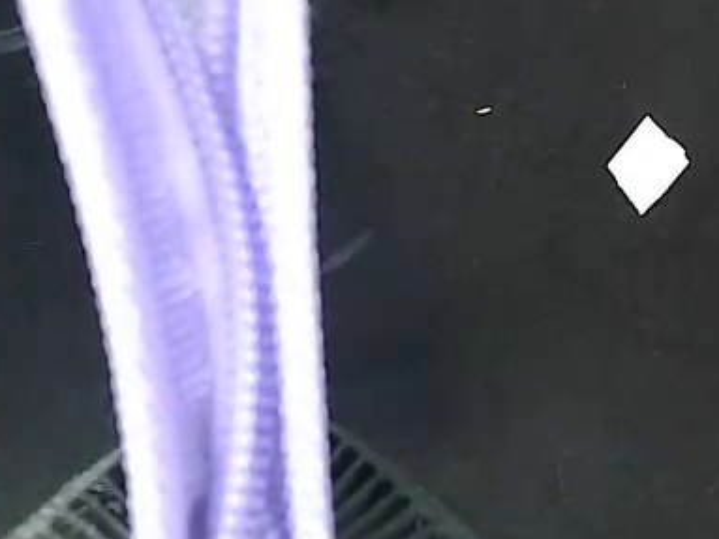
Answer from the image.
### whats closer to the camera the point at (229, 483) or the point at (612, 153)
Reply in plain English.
The point at (229, 483) is in front.

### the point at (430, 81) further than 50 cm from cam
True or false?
false

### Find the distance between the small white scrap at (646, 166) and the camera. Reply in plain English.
About 28.3 cm from the camera.

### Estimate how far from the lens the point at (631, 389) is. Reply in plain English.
Close to 28.4 cm.

